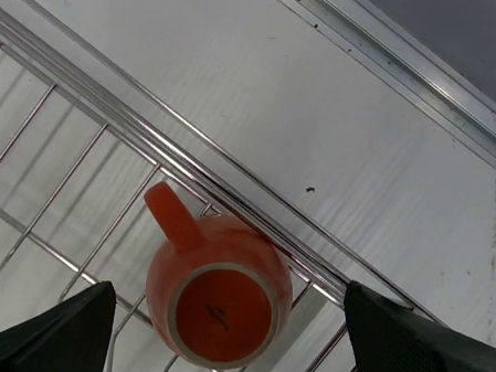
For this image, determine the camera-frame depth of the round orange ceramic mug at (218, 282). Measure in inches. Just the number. 6
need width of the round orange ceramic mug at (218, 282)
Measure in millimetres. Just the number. 56
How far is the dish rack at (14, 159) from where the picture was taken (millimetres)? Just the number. 220
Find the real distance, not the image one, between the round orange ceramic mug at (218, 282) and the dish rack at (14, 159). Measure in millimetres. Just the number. 140
